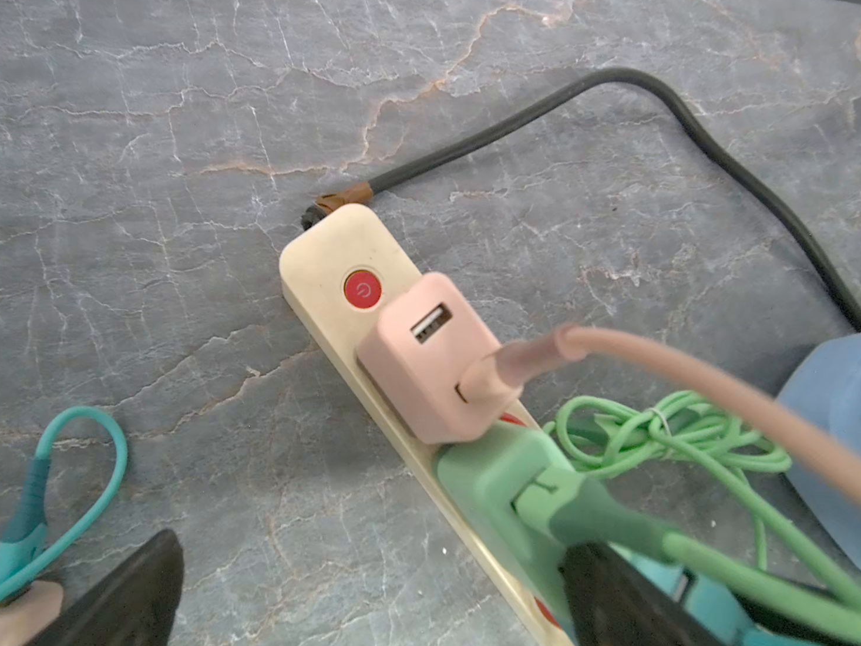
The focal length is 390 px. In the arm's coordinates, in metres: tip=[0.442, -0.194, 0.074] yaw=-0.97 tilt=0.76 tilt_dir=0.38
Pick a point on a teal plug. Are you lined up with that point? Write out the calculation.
Teal plug: at (20, 545)
Spot straight below the gripper: (339, 500)
Offset right in the picture: about -0.100 m
Offset up in the picture: about -0.006 m
Picture right, in the arm's axes = (cos(yaw), sin(yaw)) = (cos(-0.97), sin(-0.97)) = (0.565, -0.825)
Picture up, in the arm's axes = (-sin(yaw), cos(yaw)) = (0.825, 0.565)
Move = offset right * picture right + offset up * picture up = -0.100 * (0.565, -0.825) + (-0.006) * (0.825, 0.565) = (-0.061, 0.079) m
Target = tip + move = (0.442, -0.194) + (-0.061, 0.079) = (0.381, -0.115) m
Distance to move = sqrt((-0.061)^2 + 0.079^2) = 0.100 m
Lined up (within 0.02 m)? 0.100 >= 0.02, so no
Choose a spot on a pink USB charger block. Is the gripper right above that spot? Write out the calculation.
Pink USB charger block: at (431, 337)
Spot straight below the gripper: (339, 500)
Offset right in the picture: about 0.015 m
Offset up in the picture: about 0.047 m
Picture right, in the arm's axes = (cos(yaw), sin(yaw)) = (cos(-0.97), sin(-0.97)) = (0.565, -0.825)
Picture up, in the arm's axes = (-sin(yaw), cos(yaw)) = (0.825, 0.565)
Move = offset right * picture right + offset up * picture up = 0.015 * (0.565, -0.825) + 0.047 * (0.825, 0.565) = (0.047, 0.014) m
Target = tip + move = (0.442, -0.194) + (0.047, 0.014) = (0.489, -0.180) m
Distance to move = sqrt(0.047^2 + 0.014^2) = 0.049 m
Lined up (within 0.02 m)? 0.049 >= 0.02, so no
